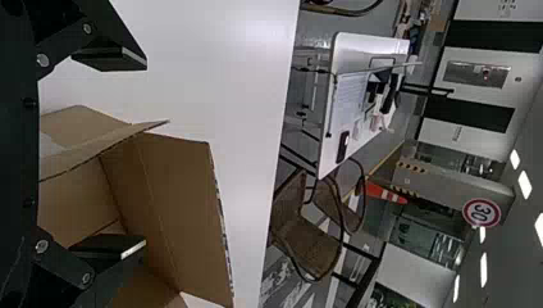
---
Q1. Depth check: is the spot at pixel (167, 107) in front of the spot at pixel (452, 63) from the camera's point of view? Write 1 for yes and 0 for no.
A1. 1

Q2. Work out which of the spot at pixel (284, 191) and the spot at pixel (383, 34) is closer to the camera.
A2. The spot at pixel (284, 191).

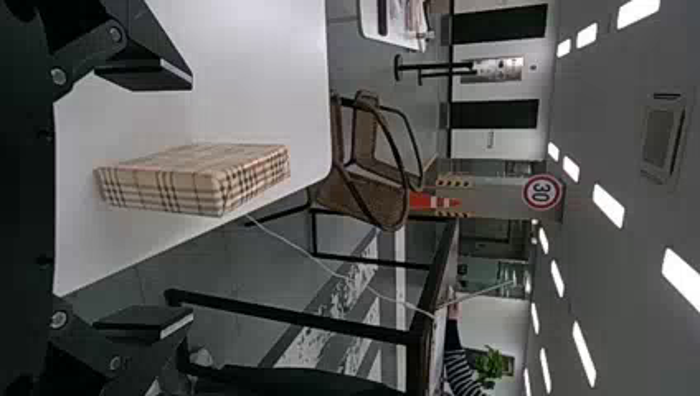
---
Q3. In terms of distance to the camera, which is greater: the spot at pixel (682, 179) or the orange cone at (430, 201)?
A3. The orange cone at (430, 201).

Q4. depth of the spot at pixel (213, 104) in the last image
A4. 1.2 feet.

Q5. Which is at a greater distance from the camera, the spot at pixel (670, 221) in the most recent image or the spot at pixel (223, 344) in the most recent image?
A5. The spot at pixel (670, 221) in the most recent image.

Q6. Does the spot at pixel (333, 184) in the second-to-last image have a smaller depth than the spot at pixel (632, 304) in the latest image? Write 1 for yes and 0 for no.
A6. 1

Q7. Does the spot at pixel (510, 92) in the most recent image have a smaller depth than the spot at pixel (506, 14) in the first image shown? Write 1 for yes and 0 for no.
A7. 0

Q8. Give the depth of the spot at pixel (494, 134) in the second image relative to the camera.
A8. 31.6 feet.

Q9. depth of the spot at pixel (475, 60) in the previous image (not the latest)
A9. 26.1 feet.

